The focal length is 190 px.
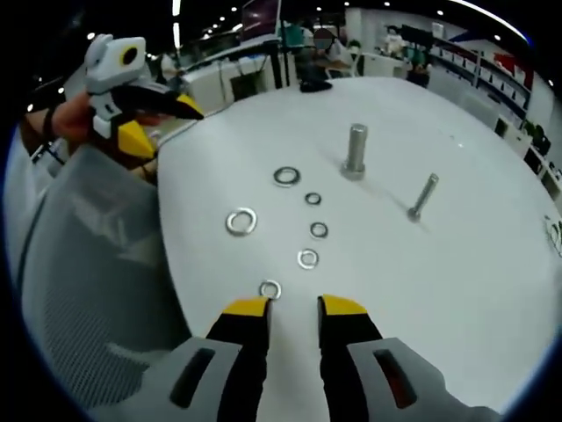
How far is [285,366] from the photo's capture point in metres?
0.110

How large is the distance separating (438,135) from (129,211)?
0.600 metres

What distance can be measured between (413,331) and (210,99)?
218.9 cm

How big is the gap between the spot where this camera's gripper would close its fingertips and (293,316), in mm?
23

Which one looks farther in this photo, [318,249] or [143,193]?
[143,193]

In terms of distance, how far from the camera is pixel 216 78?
1.428 m

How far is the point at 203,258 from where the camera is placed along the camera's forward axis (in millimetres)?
175

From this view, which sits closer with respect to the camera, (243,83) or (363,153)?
(363,153)

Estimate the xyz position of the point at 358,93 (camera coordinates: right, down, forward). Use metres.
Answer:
(0.215, -0.366, 0.445)

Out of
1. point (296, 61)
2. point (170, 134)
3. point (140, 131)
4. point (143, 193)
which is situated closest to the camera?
point (140, 131)

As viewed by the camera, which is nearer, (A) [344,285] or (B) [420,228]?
(A) [344,285]

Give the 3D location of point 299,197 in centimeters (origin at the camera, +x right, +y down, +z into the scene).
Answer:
(1.3, -2.0, 21.1)

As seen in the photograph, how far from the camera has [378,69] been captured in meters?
2.033

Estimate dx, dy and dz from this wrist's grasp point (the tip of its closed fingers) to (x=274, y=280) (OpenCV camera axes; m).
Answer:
(-0.015, -0.005, 0.031)

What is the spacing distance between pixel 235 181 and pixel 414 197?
0.769 ft

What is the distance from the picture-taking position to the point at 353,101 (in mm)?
399

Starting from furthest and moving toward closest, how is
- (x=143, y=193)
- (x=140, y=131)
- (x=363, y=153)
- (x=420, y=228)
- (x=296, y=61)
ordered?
(x=296, y=61) > (x=143, y=193) > (x=363, y=153) > (x=420, y=228) > (x=140, y=131)

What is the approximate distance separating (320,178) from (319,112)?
0.216 meters

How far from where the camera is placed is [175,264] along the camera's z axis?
173 millimetres

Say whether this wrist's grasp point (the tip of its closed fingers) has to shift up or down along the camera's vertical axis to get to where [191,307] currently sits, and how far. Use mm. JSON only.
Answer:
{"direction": "down", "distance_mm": 25}

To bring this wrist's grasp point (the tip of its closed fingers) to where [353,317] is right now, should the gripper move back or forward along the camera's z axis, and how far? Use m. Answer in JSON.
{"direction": "back", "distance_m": 0.047}

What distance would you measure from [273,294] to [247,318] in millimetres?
74

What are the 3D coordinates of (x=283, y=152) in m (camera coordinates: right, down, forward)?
(-0.006, -0.094, 0.268)

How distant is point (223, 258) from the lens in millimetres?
173

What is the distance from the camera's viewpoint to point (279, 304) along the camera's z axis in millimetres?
143

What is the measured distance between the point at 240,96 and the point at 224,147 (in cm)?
216.3

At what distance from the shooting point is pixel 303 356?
4.49 inches
